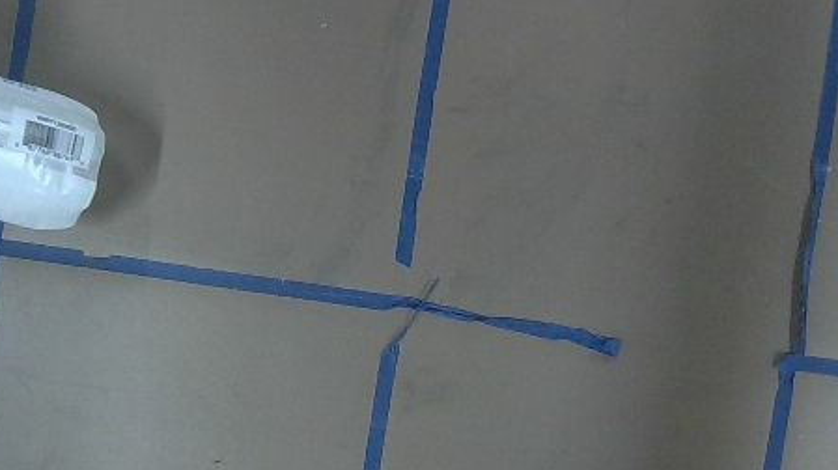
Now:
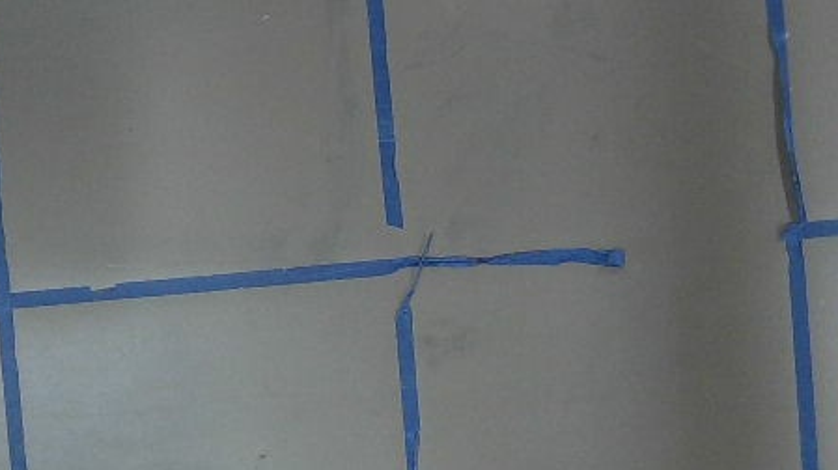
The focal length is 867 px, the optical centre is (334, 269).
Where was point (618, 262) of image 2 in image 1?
[613, 351]
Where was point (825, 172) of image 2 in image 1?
[833, 310]
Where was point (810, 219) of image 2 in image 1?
[808, 353]
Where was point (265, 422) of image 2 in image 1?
[227, 428]
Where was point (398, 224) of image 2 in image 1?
[406, 262]
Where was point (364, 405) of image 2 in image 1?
[330, 434]
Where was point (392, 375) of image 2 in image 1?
[365, 411]
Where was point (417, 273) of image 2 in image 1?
[413, 315]
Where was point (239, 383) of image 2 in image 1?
[211, 383]
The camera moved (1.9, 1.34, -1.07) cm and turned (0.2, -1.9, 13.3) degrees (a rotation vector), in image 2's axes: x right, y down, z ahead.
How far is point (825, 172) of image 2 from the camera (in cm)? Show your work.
In image 1: (833, 310)
Lens distortion: small
Corrected for the turn = (833, 310) rotated by (-0.2, 1.9, -13.3) degrees = (868, 192)
Parallax in x = 868 - 825 = 43 px
Pixels from centre = 868 - 334 = 534 px
Depth = (focal length * move right - pixels from centre * move ahead) / parallax = (867 * 1.9 - 534 * (-1.07)) / 43 = (1647.3 - (-571.38)) / 43 = 2218.68 / 43 = 51.6 cm
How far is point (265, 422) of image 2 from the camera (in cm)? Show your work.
In image 1: (227, 428)
Lens distortion: small
Corrected for the turn = (227, 428) rotated by (-0.2, 1.9, -13.3) degrees = (295, 448)
Parallax in x = 295 - 265 = 30 px
Pixels from centre = 295 - 334 = -39 px
Depth = (focal length * move right - pixels from centre * move ahead) / parallax = (867 * 1.9 - (-39) * (-1.07)) / 30 = (1647.3 - 41.73) / 30 = 1605.57 / 30 = 53.5 cm
